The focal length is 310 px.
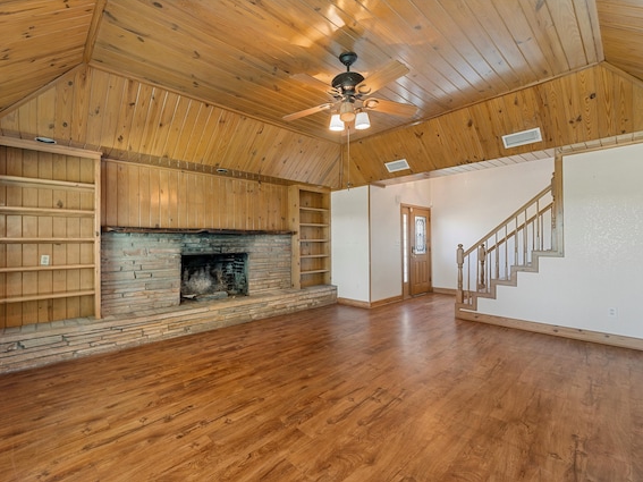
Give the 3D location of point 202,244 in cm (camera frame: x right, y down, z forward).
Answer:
(-192, 5, 505)

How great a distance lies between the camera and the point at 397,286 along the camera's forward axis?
667 centimetres

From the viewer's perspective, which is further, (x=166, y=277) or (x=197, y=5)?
(x=166, y=277)

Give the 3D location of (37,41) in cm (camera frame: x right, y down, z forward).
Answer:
(-208, -146, 228)

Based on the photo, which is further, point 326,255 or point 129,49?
point 326,255

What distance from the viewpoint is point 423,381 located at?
115 inches

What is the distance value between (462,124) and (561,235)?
205 centimetres

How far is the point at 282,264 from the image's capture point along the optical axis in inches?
240

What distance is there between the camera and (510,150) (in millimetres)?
4158

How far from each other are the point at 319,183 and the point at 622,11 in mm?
4393

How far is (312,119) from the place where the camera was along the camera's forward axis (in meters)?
4.37

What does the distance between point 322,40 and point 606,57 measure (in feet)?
8.70

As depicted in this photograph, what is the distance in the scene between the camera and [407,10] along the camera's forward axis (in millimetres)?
2376

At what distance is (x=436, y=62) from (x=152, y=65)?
272 centimetres

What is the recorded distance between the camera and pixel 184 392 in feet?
8.95

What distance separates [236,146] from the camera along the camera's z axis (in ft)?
14.8

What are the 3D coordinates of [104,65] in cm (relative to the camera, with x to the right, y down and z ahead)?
(-203, -165, 292)

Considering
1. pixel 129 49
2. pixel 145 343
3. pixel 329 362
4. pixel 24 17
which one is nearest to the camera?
pixel 24 17

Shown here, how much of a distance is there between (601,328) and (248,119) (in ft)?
17.3

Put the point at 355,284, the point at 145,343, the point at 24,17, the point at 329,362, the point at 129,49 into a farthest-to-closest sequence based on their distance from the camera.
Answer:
the point at 355,284 > the point at 145,343 > the point at 329,362 > the point at 129,49 > the point at 24,17

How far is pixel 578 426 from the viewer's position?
222 cm

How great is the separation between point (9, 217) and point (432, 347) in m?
5.13
